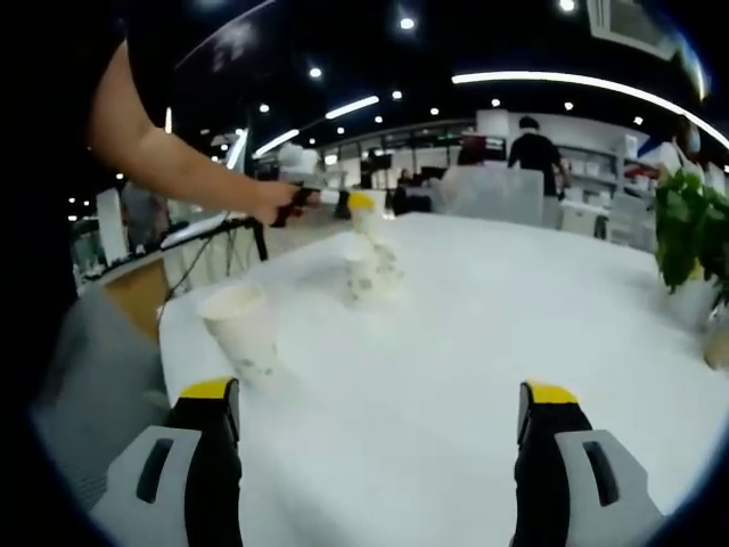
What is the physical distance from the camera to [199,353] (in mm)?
277

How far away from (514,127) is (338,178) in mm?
4234

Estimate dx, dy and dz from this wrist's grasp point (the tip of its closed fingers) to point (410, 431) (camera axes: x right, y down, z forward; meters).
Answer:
(0.019, 0.078, 0.049)

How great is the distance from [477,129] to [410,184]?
2.014 m

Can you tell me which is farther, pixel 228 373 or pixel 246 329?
pixel 228 373

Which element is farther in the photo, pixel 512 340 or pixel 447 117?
pixel 447 117

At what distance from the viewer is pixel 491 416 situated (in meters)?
0.175

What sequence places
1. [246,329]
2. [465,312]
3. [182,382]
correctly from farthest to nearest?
[465,312] → [182,382] → [246,329]

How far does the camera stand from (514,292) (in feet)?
1.261

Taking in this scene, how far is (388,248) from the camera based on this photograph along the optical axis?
0.406m

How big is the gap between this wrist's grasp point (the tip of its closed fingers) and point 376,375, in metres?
0.129

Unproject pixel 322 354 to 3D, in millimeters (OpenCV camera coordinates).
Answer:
(-65, 96, 282)

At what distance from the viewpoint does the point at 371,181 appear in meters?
5.014

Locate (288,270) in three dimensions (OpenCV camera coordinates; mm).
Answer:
(-216, -16, 576)

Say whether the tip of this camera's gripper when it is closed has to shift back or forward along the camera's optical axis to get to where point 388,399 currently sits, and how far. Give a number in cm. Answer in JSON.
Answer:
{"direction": "forward", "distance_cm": 8.5}

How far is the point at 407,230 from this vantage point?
87.4cm

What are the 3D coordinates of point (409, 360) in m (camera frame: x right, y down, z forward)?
(0.039, 0.096, 0.263)

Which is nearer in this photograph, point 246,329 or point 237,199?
point 246,329

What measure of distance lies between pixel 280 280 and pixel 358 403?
0.381 meters

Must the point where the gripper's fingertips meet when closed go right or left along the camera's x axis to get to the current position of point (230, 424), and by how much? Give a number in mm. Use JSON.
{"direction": "left", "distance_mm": 69}

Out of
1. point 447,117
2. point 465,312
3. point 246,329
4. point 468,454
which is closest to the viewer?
point 468,454

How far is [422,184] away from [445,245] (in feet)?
13.986

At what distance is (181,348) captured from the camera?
285 millimetres

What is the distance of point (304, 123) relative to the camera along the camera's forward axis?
4660mm

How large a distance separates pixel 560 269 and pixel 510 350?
361 mm

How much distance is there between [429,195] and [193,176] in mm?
4324

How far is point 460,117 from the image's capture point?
438.9 centimetres
